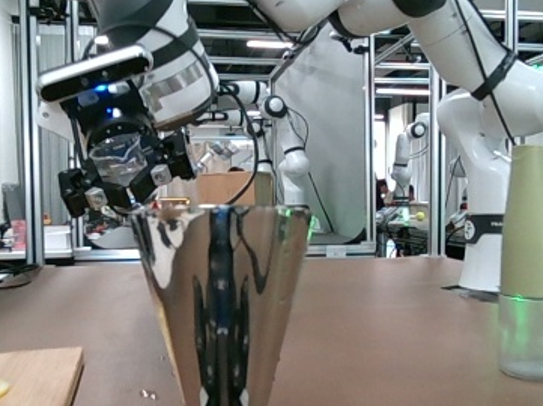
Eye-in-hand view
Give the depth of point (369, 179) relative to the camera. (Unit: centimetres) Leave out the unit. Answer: 245.2
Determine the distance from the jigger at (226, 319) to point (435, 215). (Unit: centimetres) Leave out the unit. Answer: 176.7
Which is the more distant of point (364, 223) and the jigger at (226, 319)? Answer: point (364, 223)
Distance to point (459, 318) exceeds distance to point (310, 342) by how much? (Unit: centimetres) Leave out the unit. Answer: 14.3
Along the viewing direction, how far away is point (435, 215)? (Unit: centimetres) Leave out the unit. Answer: 180.2
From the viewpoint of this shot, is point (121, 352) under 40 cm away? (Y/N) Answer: N
